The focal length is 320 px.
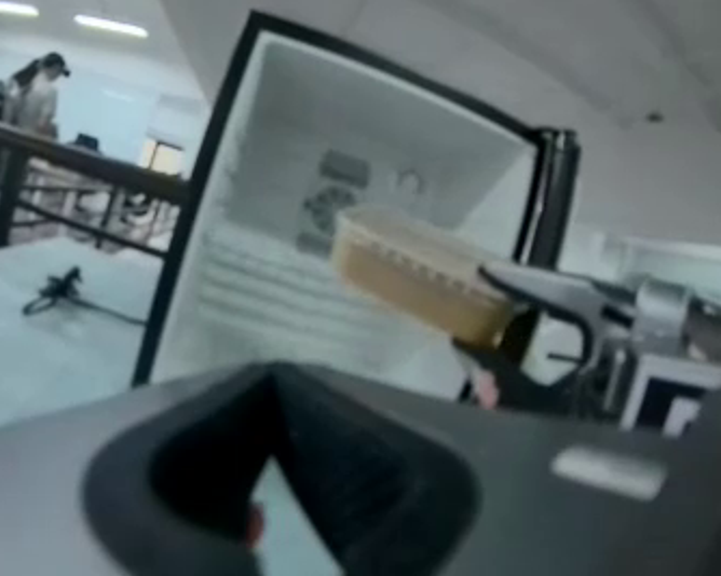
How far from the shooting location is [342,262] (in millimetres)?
263

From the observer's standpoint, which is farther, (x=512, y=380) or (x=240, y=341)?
(x=240, y=341)

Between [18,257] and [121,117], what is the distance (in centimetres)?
452.1

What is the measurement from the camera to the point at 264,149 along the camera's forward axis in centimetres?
46.9

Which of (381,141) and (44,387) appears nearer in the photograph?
(44,387)

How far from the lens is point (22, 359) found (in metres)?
0.269

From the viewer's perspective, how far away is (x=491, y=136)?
388 millimetres

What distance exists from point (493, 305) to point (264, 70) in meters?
0.334

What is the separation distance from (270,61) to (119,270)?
2.109 ft

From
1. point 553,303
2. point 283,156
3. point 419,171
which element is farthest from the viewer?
point 419,171

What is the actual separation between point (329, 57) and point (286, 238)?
30.1 centimetres

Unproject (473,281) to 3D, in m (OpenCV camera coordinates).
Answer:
(0.081, -0.003, 0.242)

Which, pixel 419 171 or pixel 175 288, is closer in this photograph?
pixel 175 288

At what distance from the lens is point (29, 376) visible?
258 millimetres

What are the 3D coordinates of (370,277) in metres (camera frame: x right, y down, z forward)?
(0.008, -0.008, 0.256)

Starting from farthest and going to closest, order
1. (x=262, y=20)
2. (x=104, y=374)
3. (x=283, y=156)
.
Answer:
(x=283, y=156), (x=104, y=374), (x=262, y=20)

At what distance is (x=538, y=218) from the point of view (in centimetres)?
39.7

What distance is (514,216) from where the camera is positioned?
41.3 cm

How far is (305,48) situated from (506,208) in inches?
12.64

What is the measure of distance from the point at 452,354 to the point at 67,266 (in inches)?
29.69

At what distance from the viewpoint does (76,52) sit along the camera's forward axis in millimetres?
2737

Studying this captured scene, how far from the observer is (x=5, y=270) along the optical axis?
376 mm

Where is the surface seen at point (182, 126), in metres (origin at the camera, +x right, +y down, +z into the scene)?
(-2.434, -2.222, 3.668)
